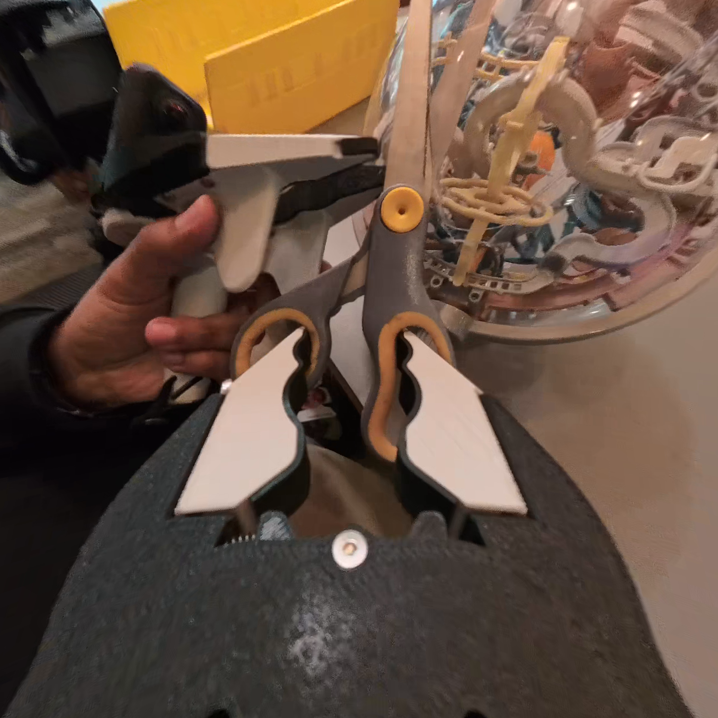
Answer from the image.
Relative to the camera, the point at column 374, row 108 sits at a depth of 0.16 metres.
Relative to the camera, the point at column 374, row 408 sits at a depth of 0.12 metres.
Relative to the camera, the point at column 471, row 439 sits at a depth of 0.08 metres.
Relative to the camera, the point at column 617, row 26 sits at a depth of 0.11 metres.
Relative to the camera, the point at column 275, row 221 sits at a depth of 0.16 metres.
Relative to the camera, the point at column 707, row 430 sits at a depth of 0.20 metres.
